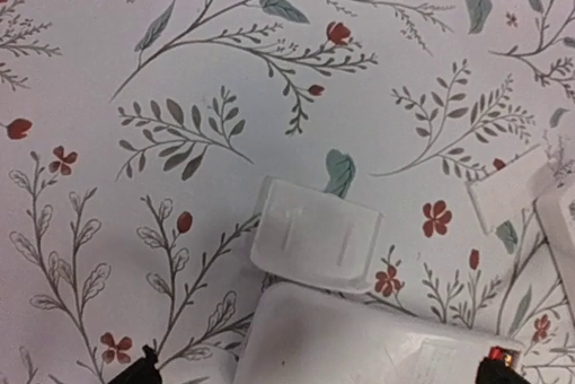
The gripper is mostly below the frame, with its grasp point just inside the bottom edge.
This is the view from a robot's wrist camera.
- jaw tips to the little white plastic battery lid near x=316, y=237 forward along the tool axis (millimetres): 66
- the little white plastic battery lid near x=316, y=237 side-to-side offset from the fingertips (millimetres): 1 to the left
